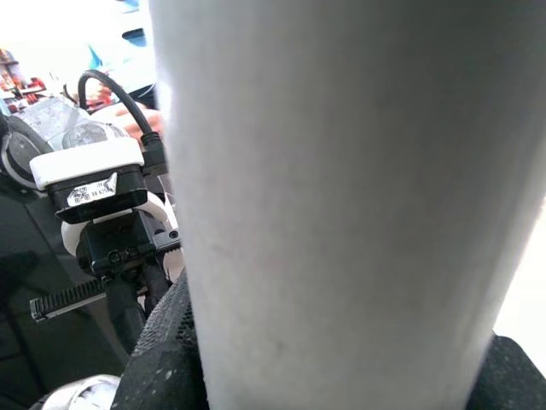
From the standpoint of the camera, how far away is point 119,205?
0.18 metres

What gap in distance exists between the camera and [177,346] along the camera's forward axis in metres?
0.06

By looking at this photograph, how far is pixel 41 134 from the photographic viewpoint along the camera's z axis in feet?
0.87

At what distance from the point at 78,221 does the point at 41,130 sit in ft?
0.45

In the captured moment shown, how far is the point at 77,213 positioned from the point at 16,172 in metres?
0.13

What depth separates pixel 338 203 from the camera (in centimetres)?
4.3

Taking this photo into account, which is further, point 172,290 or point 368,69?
point 172,290

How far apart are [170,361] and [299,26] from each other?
2.19 inches

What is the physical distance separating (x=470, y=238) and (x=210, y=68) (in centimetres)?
4.0

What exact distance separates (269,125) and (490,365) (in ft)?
0.19

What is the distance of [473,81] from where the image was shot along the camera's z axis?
0.123 feet

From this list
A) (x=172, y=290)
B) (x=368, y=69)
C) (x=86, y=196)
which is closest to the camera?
(x=368, y=69)

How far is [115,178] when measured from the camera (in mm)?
169

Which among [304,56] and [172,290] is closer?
[304,56]

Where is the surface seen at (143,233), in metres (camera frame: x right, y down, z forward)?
(-0.080, 0.020, 0.214)

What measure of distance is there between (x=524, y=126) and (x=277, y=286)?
0.123ft

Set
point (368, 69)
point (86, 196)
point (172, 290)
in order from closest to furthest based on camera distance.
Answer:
point (368, 69) → point (172, 290) → point (86, 196)

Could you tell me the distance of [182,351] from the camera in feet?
0.20

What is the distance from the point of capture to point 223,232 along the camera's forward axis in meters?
0.05

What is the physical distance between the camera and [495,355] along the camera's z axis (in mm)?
62

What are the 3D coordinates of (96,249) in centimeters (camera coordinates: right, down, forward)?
(-10.5, 2.8, 20.5)

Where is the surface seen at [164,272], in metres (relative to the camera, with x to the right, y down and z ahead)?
(-0.071, 0.046, 0.225)

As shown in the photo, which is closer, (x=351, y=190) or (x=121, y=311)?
(x=351, y=190)
